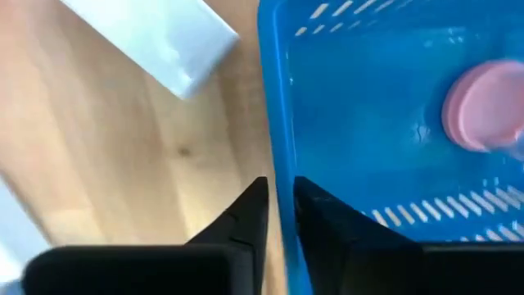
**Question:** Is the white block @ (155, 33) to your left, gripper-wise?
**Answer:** Yes.

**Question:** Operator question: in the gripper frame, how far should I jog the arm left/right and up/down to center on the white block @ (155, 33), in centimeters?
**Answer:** 5.0 centimeters left, then 6.0 centimeters up.

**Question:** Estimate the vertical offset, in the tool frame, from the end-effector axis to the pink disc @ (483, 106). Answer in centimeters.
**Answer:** 2.9 centimeters up.

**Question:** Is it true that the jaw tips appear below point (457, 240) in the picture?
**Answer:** No.

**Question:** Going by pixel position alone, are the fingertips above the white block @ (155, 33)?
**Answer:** No.

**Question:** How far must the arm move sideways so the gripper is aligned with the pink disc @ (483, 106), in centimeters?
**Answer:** 9.4 centimeters right.

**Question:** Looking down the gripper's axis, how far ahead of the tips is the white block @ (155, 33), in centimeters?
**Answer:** Around 1.3 centimeters.

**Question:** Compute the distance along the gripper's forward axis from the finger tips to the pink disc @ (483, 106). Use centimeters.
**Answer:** Around 2.7 centimeters.

